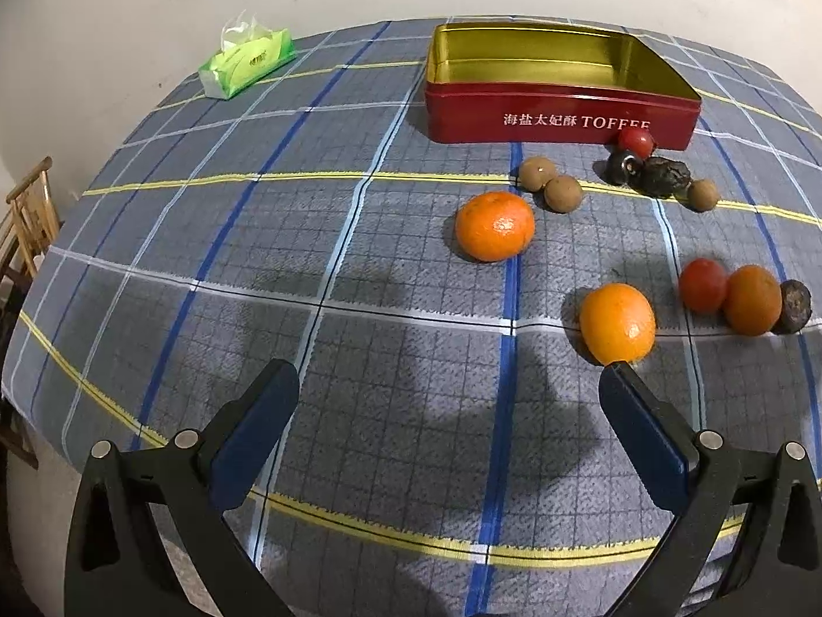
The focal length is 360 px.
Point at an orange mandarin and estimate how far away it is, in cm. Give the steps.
Pixel: (494, 225)
Edge pixels: (454, 226), (535, 226)
Size in pixels = 535 - 454 = 81 px
Actual size ≈ 4.3 cm
Distance = focal length × actual size / size in pixels = 360 × 4.3 / 81 = 19.1 cm
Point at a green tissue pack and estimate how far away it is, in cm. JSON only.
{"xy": [246, 62], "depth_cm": 38.8}
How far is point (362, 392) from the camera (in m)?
0.160
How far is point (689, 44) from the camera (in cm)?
47.6
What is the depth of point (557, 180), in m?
0.209
